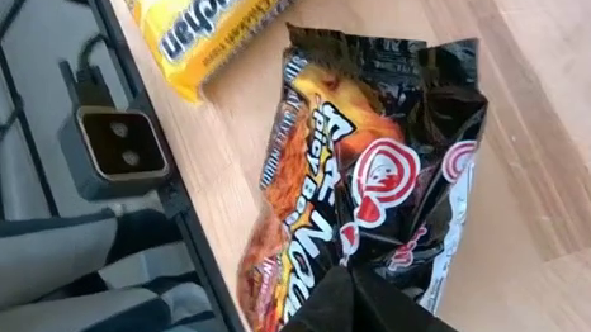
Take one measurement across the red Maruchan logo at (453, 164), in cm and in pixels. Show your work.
Real size: about 1.2 cm
Edges: (445, 177), (468, 141)
Size in pixels = sqrt((468 - 445)^2 + (177 - 141)^2) = 43 px
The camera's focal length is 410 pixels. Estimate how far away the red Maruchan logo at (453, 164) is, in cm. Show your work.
Depth = focal length * real size / size in pixels = 410 * 1.2 / 43 = 11.4 cm
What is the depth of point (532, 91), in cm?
14.8
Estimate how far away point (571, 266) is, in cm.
14.8
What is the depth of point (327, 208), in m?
0.125
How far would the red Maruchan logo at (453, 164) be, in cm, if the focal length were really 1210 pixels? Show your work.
Depth = focal length * real size / size in pixels = 1210 * 1.2 / 43 = 33.8 cm
